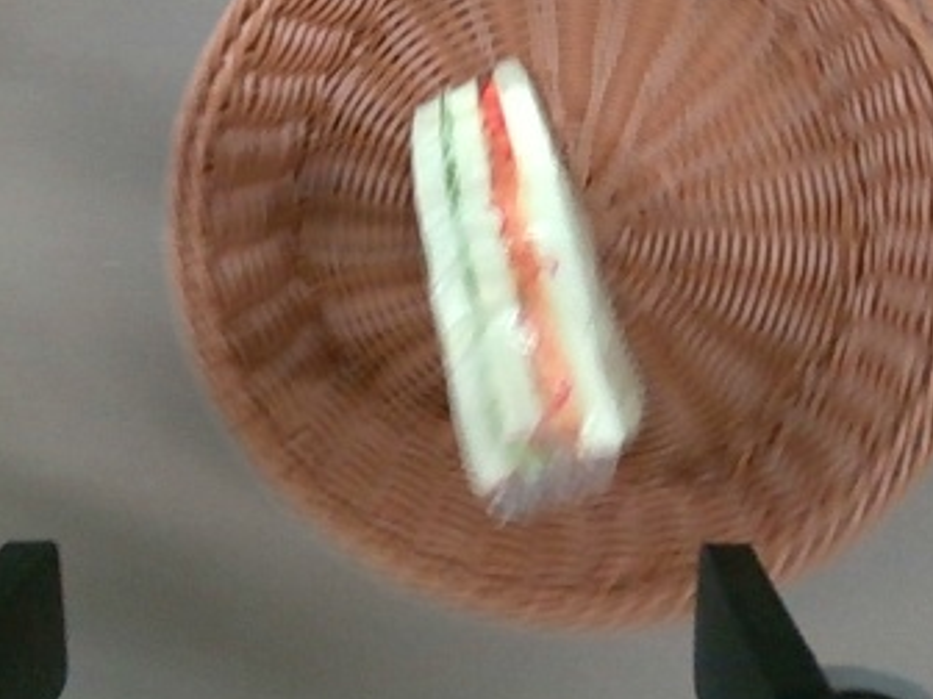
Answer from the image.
farther one between the basket at <798, 92> and the sandwich at <523, 295>: the basket
the sandwich at <523, 295> - width: 54 mm
